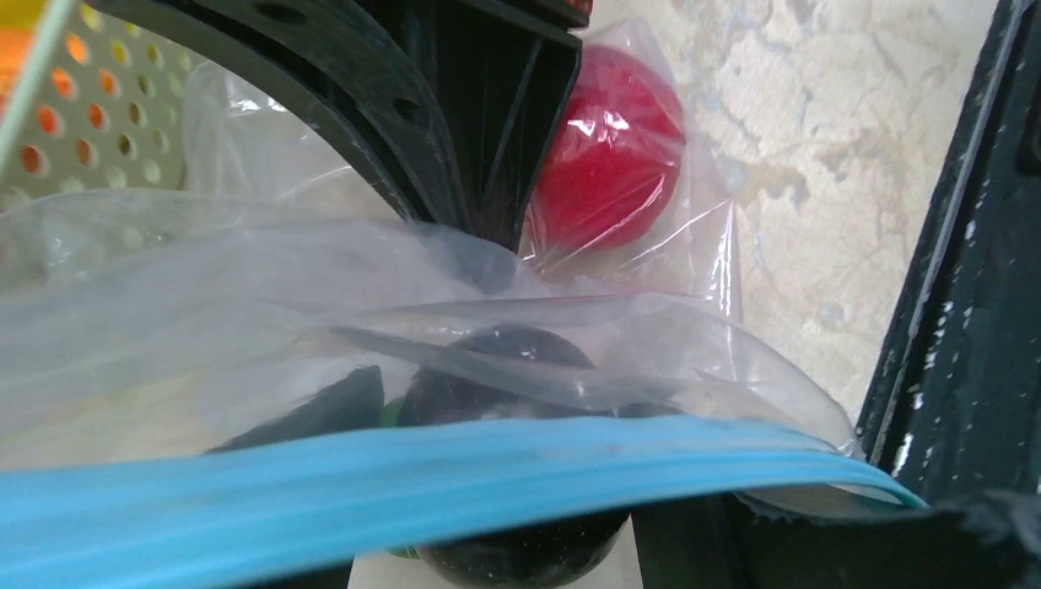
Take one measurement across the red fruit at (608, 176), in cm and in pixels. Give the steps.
True size: about 7.5 cm
Endpoints: (584, 247), (647, 68)
Apparent size = sqrt((647 - 584)^2 + (247 - 68)^2) = 190 px
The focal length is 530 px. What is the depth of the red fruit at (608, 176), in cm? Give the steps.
Depth = focal length * true size / apparent size = 530 * 7.5 / 190 = 20.9 cm
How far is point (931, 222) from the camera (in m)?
0.241
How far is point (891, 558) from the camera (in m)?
0.042
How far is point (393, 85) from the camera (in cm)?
10.4
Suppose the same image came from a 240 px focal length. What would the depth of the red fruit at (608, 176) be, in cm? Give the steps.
Depth = focal length * true size / apparent size = 240 * 7.5 / 190 = 9.5 cm
